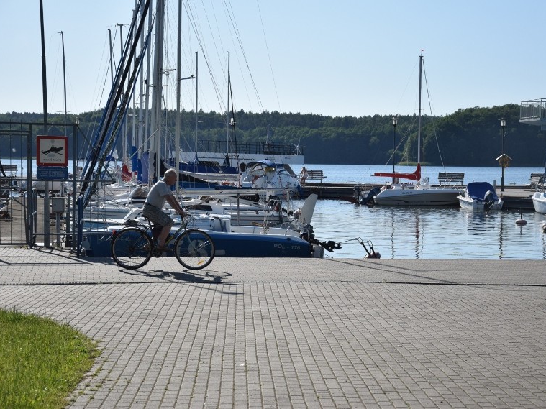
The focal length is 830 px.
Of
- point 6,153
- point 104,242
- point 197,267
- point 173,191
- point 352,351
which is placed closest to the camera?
point 352,351

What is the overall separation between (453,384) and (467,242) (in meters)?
29.2

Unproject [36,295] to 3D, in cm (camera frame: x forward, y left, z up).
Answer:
(1070, 304, -117)

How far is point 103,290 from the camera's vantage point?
445 inches

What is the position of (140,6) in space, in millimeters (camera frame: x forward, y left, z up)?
(23732, 3780, 5650)

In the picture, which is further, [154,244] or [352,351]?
[154,244]

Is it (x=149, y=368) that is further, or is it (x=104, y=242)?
(x=104, y=242)

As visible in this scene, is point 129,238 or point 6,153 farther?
point 6,153

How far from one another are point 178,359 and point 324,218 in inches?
1657

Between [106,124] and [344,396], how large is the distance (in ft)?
48.8

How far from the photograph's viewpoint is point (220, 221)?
2171 cm

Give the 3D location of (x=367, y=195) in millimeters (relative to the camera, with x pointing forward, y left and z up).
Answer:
(62367, -7157, 705)

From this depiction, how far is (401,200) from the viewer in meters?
59.2

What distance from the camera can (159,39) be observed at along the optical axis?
2252cm

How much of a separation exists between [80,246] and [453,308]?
766 cm

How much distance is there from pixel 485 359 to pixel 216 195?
22.7 meters

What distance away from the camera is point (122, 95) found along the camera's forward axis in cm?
2288

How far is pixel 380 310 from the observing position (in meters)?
9.97

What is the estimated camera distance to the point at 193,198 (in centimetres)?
3092

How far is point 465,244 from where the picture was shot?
3426 centimetres

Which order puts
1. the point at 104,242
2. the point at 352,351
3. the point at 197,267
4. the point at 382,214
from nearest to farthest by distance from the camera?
1. the point at 352,351
2. the point at 197,267
3. the point at 104,242
4. the point at 382,214

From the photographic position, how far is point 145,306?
9.95 m

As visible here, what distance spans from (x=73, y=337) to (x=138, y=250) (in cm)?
602
